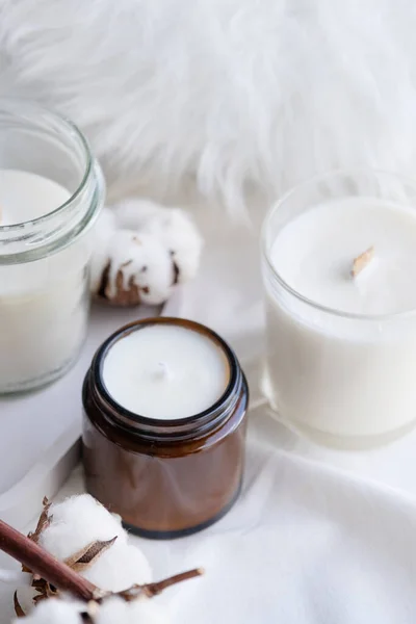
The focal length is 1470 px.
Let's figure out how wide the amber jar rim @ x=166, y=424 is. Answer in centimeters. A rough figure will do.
roughly 6 centimeters
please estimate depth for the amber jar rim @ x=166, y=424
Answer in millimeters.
roughly 542 millimeters
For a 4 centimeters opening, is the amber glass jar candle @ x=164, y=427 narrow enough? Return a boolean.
false
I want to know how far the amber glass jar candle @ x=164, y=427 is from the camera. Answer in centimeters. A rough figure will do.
roughly 54 centimeters
